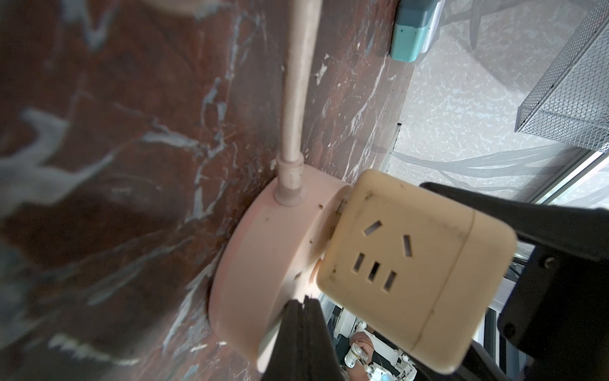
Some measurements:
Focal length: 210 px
distance camera to the cream cube plug at (411, 264) (centimetres): 8
distance from point (372, 212) to the cream cube plug at (411, 264) (centimetres): 2
farther from lens, point (372, 212) or point (86, 56): point (372, 212)
estimated depth of point (435, 199) (centimetres): 8
